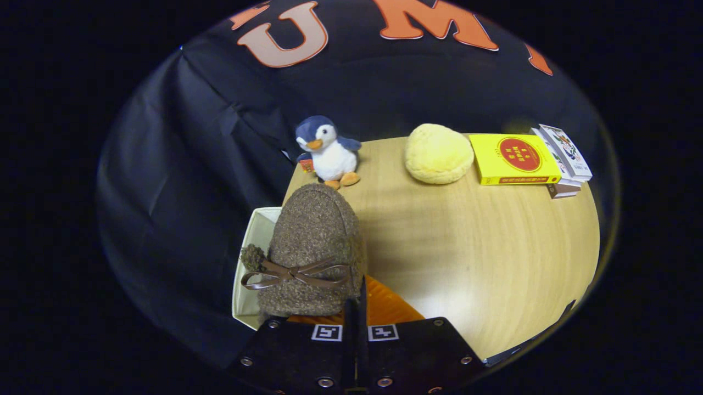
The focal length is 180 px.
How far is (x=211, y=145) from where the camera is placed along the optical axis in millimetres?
584

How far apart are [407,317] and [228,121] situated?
3.080 ft

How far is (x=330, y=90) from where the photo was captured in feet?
1.664

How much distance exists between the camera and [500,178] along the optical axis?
1.087ft

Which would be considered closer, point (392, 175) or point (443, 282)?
point (443, 282)

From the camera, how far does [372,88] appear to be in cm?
46.5

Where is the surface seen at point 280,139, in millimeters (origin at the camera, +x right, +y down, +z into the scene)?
(-370, -369, 773)

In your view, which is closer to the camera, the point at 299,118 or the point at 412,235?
the point at 412,235

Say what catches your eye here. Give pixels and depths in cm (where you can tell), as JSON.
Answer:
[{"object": "yellow book", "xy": [513, 159]}, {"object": "penguin plush", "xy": [328, 151], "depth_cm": 43.0}, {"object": "yellow cushion", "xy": [438, 153], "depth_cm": 34.0}, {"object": "white storage box", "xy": [247, 302], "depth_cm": 25.7}]

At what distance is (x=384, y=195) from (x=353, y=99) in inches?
16.09

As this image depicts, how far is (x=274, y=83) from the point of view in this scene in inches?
19.55

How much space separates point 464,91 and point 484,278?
582 millimetres

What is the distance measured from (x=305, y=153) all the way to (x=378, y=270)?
1.295 ft

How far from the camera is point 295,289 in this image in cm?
9.4

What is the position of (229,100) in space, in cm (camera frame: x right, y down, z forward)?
(-58.4, -55.1, 52.6)

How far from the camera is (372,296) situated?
0.339 feet

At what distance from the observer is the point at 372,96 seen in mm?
498

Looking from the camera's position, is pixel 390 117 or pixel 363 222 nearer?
pixel 363 222
